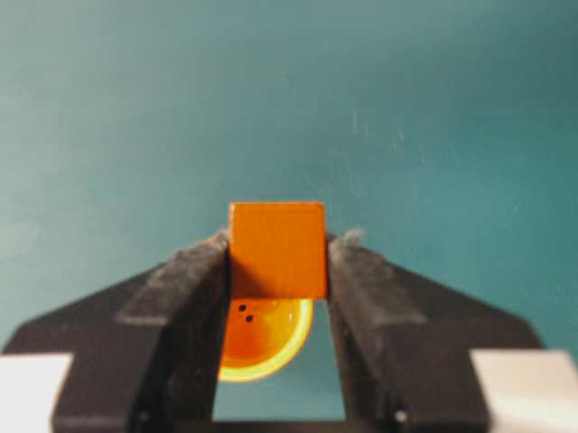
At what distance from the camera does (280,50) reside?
1.040 ft

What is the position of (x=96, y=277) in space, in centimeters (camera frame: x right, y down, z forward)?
(-9.4, 2.6, 29.1)

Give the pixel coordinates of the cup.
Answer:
(271, 347)

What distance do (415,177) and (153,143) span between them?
0.138 meters

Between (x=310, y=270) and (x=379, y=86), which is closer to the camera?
(x=310, y=270)

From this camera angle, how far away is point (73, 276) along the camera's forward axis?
291mm

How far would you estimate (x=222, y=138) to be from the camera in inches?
12.08

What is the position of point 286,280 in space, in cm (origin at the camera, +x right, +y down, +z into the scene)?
(0.0, 1.3, 13.9)

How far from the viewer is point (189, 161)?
30.4cm

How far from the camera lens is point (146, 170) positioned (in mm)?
302

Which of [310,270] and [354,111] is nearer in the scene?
[310,270]

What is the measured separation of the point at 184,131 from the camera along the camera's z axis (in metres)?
0.307

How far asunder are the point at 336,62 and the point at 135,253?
0.480ft

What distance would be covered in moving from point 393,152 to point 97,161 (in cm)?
15.4

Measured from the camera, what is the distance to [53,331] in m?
0.081

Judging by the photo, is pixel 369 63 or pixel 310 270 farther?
pixel 369 63

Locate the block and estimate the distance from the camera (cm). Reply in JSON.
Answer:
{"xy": [277, 250], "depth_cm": 14.1}

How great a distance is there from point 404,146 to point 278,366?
0.467 feet

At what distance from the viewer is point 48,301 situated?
0.288m
